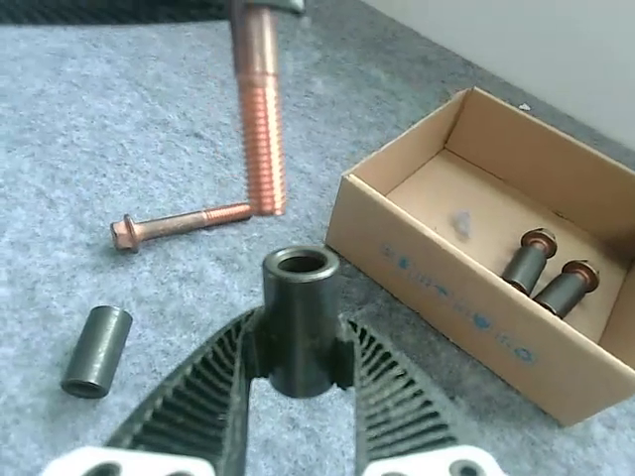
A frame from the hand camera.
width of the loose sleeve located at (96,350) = 2cm
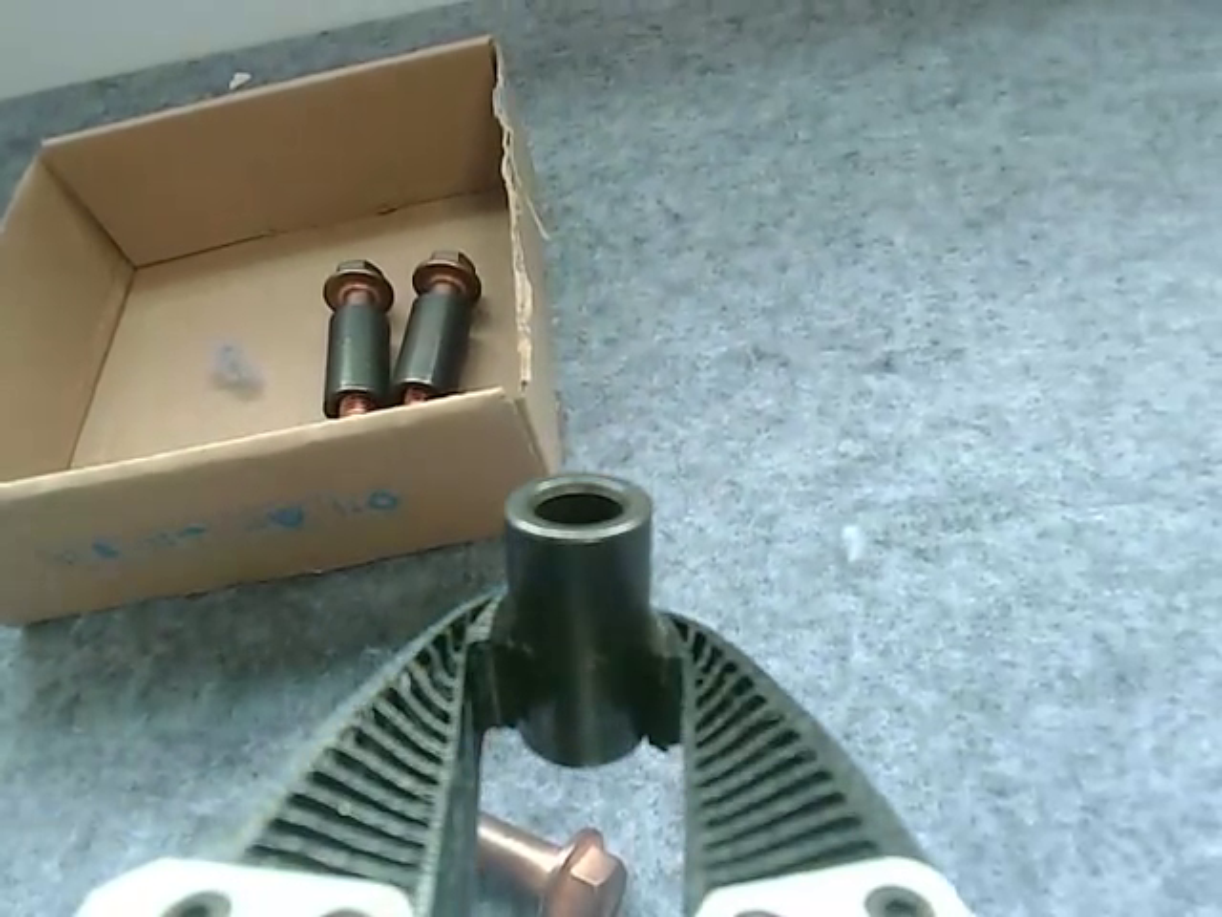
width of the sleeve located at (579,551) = 2cm
